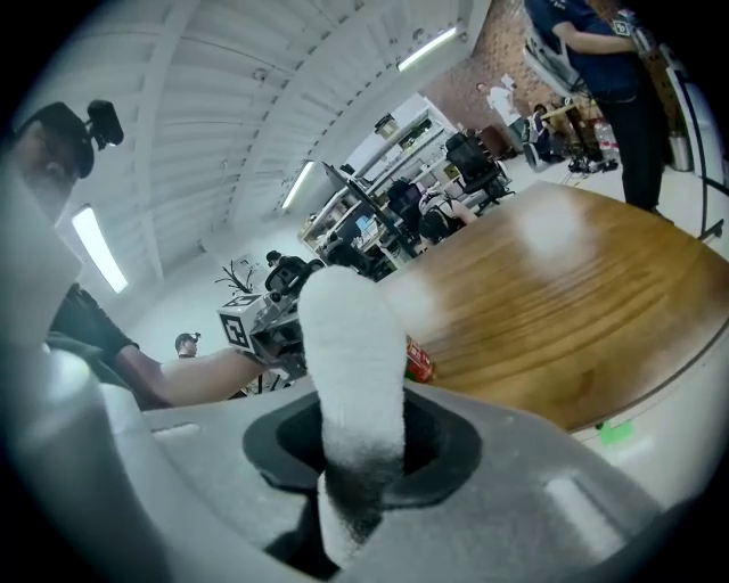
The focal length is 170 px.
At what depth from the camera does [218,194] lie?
194.4cm

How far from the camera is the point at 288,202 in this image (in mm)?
3168

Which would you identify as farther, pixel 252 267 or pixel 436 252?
pixel 252 267

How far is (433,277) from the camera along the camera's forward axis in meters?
0.459

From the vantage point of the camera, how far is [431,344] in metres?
0.290

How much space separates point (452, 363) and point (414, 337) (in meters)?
0.117

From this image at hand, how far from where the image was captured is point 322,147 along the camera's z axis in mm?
2807

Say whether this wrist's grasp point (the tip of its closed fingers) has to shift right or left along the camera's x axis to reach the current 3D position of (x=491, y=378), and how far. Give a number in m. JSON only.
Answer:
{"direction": "right", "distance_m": 0.158}

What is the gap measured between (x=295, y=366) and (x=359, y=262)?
248.1 centimetres

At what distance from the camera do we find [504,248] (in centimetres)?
31.3

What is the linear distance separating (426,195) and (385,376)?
5.542 feet

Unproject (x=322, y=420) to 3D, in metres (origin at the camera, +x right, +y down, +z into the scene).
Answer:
(-0.021, 0.060, 0.069)

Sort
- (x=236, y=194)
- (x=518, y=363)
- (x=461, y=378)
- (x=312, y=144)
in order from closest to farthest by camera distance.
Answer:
(x=518, y=363) → (x=461, y=378) → (x=236, y=194) → (x=312, y=144)

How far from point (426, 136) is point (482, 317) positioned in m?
3.434

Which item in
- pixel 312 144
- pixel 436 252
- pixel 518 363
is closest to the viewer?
pixel 518 363

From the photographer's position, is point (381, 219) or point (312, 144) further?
point (312, 144)

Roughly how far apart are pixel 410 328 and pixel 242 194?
3.284m

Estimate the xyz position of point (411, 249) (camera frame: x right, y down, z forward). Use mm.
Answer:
(611, -579, 2265)

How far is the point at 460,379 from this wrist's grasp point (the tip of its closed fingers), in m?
0.174

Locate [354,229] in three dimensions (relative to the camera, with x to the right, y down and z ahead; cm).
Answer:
(-22.9, -121.1, 318.8)

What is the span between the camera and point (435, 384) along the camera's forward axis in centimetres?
22.2

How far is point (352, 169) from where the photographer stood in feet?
13.181

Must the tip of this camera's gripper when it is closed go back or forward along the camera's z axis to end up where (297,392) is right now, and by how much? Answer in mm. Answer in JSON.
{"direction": "back", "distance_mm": 34}

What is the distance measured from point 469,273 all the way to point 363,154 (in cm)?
482.8

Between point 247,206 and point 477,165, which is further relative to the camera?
point 247,206

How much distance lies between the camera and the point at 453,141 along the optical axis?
72.76 inches

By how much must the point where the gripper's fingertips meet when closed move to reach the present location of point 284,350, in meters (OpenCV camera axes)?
(-0.114, 0.032, 0.126)
